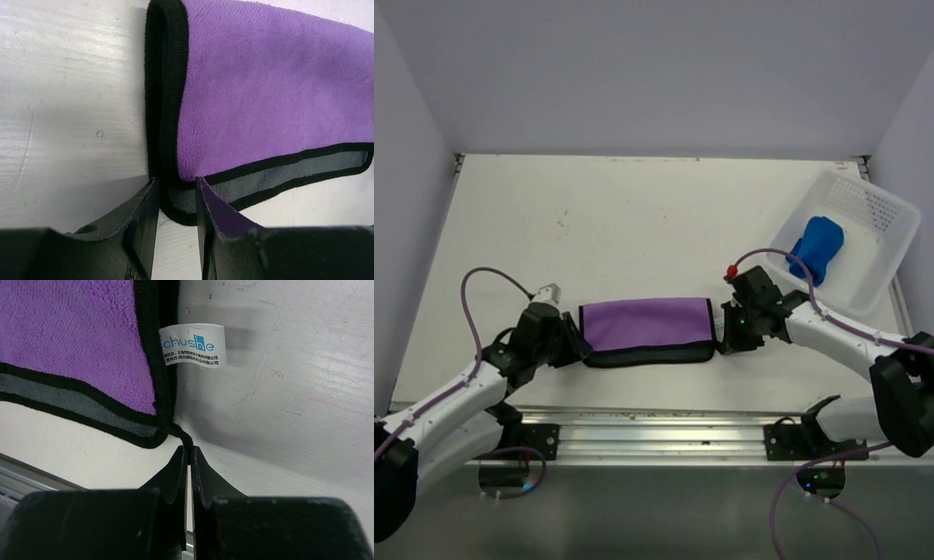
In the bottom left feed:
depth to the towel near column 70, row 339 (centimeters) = 14
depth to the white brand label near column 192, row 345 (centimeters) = 12
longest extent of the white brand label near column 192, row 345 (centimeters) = 3
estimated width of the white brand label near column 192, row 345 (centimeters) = 2
